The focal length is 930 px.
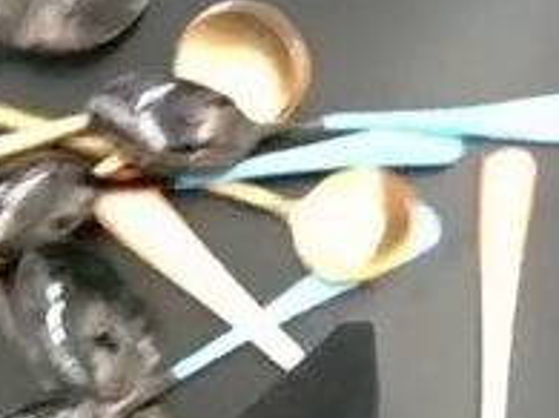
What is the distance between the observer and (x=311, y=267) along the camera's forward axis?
0.31 metres

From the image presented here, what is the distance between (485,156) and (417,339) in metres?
0.07

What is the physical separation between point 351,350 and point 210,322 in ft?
0.69

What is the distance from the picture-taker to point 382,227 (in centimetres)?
30.5

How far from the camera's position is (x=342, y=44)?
1.079 feet

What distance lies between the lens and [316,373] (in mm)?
89

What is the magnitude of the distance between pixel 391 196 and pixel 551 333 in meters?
0.07

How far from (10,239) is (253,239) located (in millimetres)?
76

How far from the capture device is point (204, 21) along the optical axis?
0.32m

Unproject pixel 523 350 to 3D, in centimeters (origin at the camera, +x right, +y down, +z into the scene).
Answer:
(8.3, 4.8, 30.5)

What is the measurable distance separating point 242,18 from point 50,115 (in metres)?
0.07

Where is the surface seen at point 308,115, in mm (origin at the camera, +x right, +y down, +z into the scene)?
(11, -32, 321)

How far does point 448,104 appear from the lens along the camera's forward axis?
324 millimetres

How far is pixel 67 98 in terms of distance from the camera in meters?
0.32

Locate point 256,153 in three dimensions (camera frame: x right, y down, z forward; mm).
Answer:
(-6, -19, 315)

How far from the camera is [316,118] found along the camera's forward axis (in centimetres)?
31.8

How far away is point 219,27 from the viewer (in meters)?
0.32

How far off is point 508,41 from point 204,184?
0.12 m
